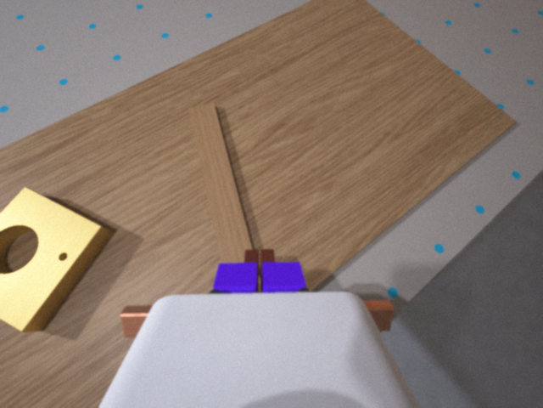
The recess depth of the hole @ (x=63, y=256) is 0.6 cm.
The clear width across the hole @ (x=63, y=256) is 0.5 cm.
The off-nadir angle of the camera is 22 degrees.
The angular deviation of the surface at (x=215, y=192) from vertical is 90 degrees.
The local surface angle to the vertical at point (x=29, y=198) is 90 degrees.
